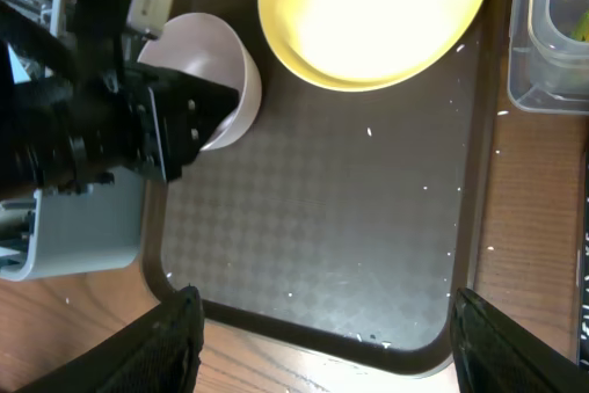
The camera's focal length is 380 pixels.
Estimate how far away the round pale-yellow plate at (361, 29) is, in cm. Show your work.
Real size ≈ 15.9 cm
Edge pixels: (264, 33), (462, 33)
Size in pixels = 462 - 264 = 198 px
Distance from the camera = focal length · real size / size in pixels = 380 · 15.9 / 198 = 30.5 cm
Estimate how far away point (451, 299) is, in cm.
27.8
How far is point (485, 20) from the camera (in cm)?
27.7
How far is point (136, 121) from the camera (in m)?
0.23
